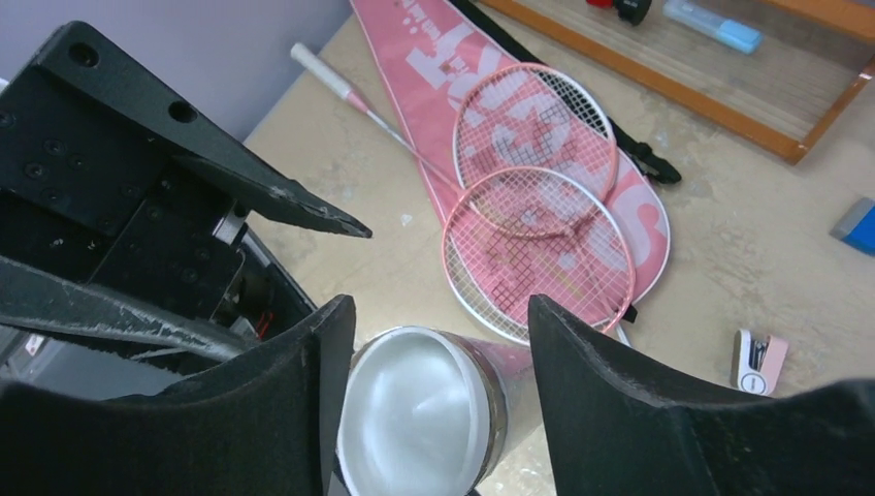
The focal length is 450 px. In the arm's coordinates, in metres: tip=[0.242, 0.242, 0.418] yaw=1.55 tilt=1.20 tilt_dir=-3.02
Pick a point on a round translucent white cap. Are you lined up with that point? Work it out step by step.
Round translucent white cap: at (414, 419)
Going straight down, the gripper lands at: (563, 360)
Offset right in the picture ≈ -0.018 m
Offset up in the picture ≈ -0.039 m
Picture right, in the arm's axes = (cos(yaw), sin(yaw)) = (cos(1.55), sin(1.55)) = (0.021, 1.000)
Picture up, in the arm's axes = (-sin(yaw), cos(yaw)) = (-1.000, 0.021)
Move = offset right · picture right + offset up · picture up = -0.018 · (0.021, 1.000) + (-0.039) · (-1.000, 0.021) = (0.039, -0.019) m
New position = tip + move = (0.242, 0.242) + (0.039, -0.019) = (0.281, 0.223) m
Distance to move = √(0.039² + (-0.019)²) = 0.043 m
Lined up (within 0.02 m)? 0.043 ≥ 0.02, so no
